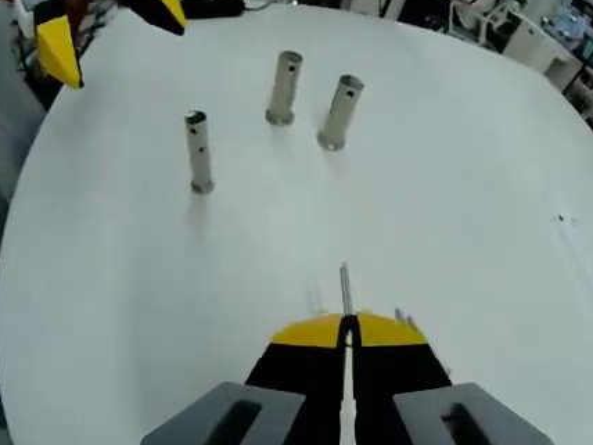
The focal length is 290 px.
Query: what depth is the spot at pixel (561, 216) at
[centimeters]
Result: 26.9 cm
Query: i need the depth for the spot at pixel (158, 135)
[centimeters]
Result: 22.6 cm
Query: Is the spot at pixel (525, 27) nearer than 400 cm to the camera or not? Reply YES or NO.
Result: YES
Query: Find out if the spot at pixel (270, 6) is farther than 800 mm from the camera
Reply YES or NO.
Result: NO
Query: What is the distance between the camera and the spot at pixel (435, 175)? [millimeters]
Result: 258 mm
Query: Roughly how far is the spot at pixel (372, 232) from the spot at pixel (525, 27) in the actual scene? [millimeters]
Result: 3540 mm
